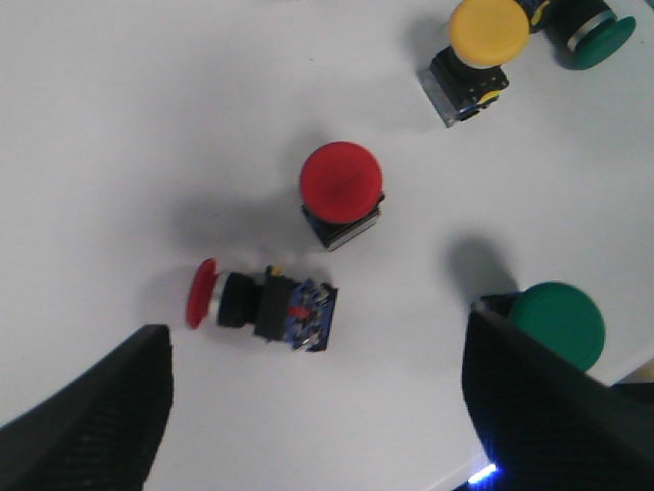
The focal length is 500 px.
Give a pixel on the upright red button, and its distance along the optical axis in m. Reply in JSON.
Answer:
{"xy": [341, 194], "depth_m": 0.231}

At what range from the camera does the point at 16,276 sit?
0.993 ft

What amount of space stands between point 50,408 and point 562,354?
0.19m

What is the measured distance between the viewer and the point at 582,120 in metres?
0.31

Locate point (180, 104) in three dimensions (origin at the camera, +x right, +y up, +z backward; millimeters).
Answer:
(-95, 76, -326)

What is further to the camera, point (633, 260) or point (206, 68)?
point (206, 68)

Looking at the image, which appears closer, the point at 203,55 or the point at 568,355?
the point at 568,355

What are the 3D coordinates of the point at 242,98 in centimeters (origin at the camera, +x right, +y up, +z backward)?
(-5.5, 8.0, -32.5)

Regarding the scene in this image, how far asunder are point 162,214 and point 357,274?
12.5 centimetres

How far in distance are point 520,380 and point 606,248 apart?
23.8cm

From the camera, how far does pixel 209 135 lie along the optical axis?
1.049ft

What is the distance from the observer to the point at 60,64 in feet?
1.10

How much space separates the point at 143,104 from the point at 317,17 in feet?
0.42

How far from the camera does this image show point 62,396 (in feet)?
0.26

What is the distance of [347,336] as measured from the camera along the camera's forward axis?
11.29 inches

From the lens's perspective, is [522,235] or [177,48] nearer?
[522,235]

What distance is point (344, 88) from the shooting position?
32.4 cm

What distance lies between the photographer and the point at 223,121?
322mm
